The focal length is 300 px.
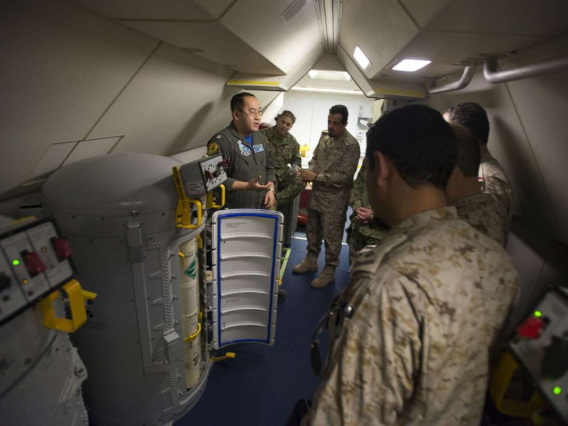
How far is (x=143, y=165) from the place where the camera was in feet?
5.43

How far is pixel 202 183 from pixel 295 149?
8.18 feet

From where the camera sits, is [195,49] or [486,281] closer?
[486,281]

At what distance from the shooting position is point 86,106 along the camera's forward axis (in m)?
1.85

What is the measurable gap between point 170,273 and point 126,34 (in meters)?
1.30

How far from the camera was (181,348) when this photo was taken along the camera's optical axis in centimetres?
187

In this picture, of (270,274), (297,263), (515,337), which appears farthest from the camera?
(297,263)

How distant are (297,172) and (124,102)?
209 centimetres

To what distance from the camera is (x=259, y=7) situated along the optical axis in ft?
5.19

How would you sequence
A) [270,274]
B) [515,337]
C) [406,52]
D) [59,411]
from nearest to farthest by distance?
[515,337] → [59,411] → [406,52] → [270,274]

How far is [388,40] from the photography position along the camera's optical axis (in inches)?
79.4

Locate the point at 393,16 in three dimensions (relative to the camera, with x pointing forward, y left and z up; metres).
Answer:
(1.61, -0.58, 1.05)

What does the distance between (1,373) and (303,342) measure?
236 cm

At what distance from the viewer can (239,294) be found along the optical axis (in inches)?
96.9

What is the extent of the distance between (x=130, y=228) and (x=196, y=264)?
56 cm

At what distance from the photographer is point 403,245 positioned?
89cm

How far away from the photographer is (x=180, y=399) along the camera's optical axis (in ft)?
6.63

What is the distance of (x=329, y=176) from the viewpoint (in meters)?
3.57

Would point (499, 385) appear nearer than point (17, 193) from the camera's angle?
Yes

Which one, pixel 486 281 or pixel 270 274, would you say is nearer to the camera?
pixel 486 281

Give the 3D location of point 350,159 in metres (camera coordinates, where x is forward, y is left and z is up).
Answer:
(3.52, -0.77, 0.62)

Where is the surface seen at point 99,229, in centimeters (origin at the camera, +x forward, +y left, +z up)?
(147, 90, -8)

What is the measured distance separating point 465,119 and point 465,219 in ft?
2.71
